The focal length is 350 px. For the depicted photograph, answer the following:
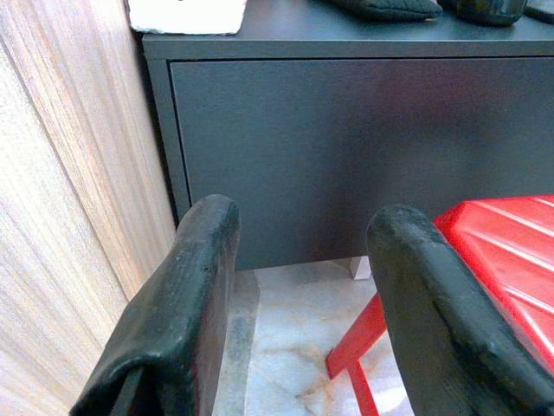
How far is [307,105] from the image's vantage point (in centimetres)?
36.9

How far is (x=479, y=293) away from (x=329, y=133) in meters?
0.351

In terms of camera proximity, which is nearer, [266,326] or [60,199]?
[60,199]

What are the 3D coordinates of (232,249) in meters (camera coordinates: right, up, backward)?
(-0.012, -0.011, -0.092)

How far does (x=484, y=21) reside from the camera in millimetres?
406

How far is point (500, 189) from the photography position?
1.741ft

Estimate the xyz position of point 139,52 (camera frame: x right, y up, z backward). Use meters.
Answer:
(-0.127, 0.139, -0.320)

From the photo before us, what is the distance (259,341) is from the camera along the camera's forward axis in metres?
0.703

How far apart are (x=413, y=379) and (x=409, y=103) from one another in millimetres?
369

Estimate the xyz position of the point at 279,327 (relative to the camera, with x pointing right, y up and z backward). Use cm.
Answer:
(-0.1, -24.9, -72.9)

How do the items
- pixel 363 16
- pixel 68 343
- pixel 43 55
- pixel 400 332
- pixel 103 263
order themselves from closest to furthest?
pixel 400 332 < pixel 43 55 < pixel 103 263 < pixel 68 343 < pixel 363 16

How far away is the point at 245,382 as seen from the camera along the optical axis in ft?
2.106

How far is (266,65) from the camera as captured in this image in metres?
0.330

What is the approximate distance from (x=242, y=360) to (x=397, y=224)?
0.657m

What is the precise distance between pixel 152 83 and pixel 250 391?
0.546 meters

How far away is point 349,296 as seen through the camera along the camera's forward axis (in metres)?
0.797

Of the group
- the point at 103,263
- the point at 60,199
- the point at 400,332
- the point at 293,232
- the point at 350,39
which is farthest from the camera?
the point at 293,232

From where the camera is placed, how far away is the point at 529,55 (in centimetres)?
38.4

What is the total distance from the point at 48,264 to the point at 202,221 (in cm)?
18.5

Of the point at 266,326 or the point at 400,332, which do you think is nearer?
the point at 400,332

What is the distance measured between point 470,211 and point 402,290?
0.314 meters

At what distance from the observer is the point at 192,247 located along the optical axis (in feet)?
0.236

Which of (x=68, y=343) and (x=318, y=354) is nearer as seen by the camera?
(x=68, y=343)
